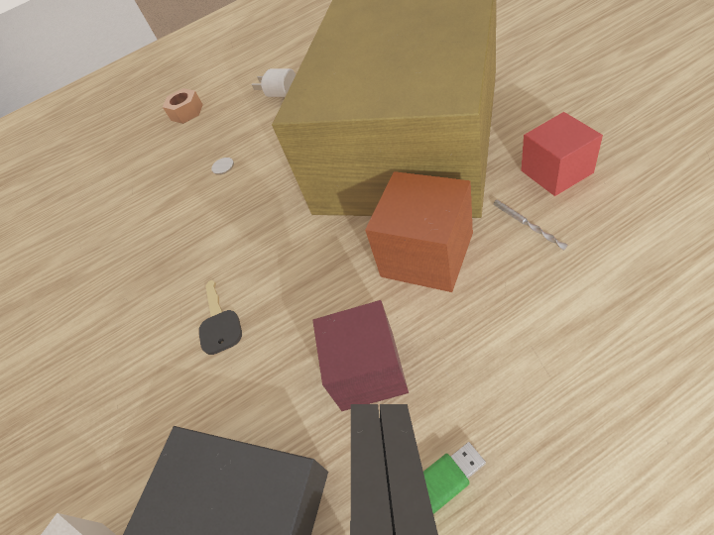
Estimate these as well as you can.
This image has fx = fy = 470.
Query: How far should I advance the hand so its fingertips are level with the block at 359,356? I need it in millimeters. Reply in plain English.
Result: In the pointing direction, the distance still to close between the jaws and the block at 359,356 is 71 millimeters.
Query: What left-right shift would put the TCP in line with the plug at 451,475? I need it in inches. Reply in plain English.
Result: With respect to the gripper tips, the lateral displacement of the plug at 451,475 is 1.5 inches to the right.
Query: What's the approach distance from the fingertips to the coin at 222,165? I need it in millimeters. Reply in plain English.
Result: For the fingertips to be even with the coin at 222,165, the arm must advance 279 millimeters.
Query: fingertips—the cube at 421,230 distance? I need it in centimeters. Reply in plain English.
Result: The cube at 421,230 is located 12.7 centimeters from the end effector's fingertips.
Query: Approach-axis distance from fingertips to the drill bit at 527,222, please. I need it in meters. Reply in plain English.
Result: The drill bit at 527,222 lies ahead of the gripper tips, along the gripper axis, by 0.152 meters.
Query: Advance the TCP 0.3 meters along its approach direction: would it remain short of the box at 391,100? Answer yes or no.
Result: no
